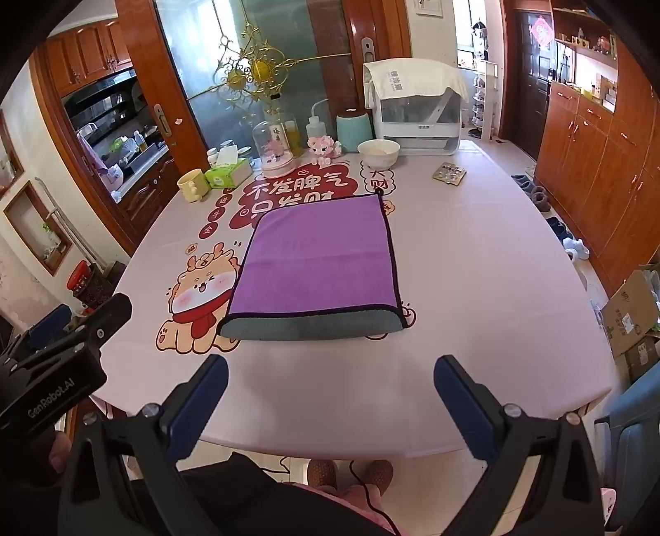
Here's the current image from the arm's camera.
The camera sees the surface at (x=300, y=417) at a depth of 302mm.
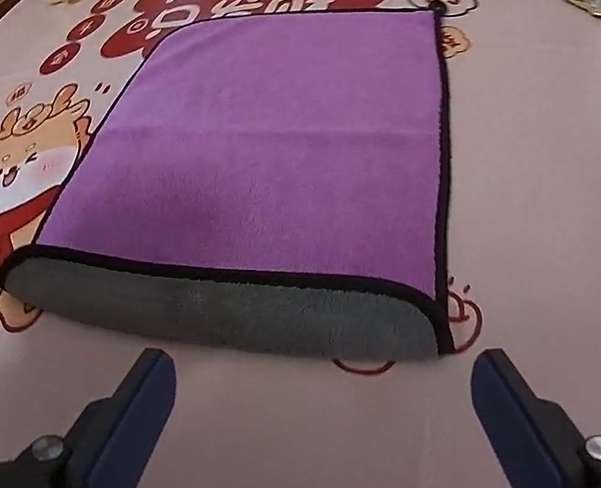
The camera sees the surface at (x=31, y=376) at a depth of 255mm.
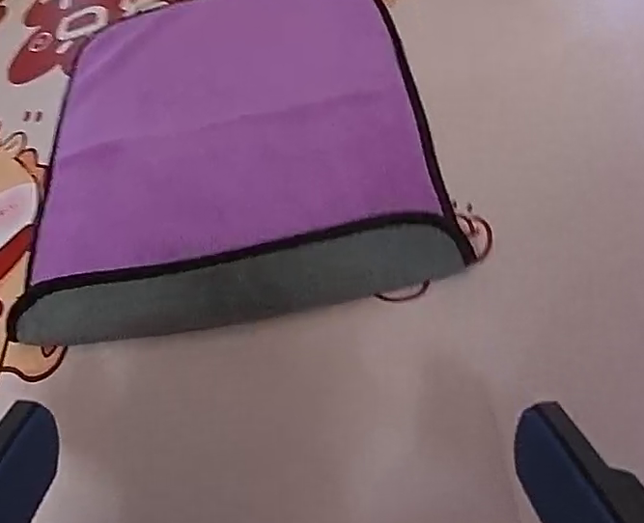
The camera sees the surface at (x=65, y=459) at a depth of 322mm.
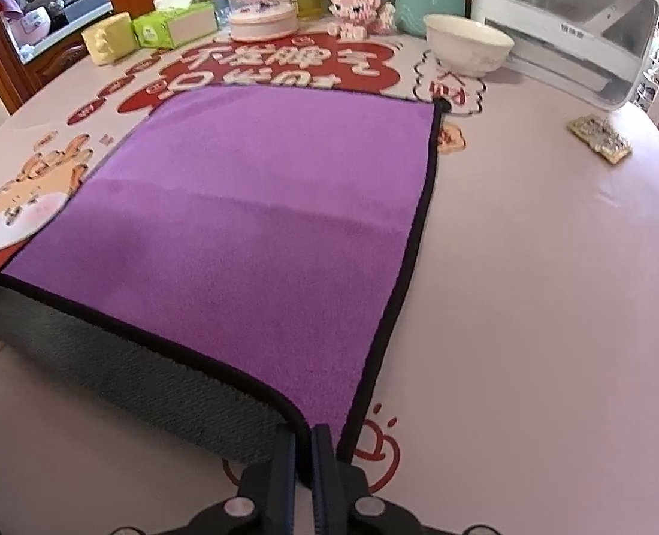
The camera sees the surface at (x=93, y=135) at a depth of 344mm.
